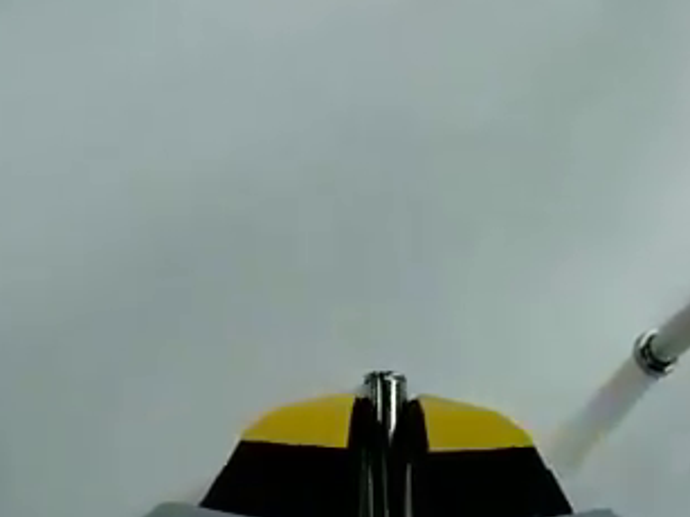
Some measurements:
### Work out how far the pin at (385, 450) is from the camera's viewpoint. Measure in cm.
Somewhere near 11.3 cm.

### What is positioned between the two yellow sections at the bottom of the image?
A shiny, upright cylindrical object.

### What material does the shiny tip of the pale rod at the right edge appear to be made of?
It appears to be made of polished metal.

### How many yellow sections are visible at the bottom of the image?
There are two yellow sections visible.

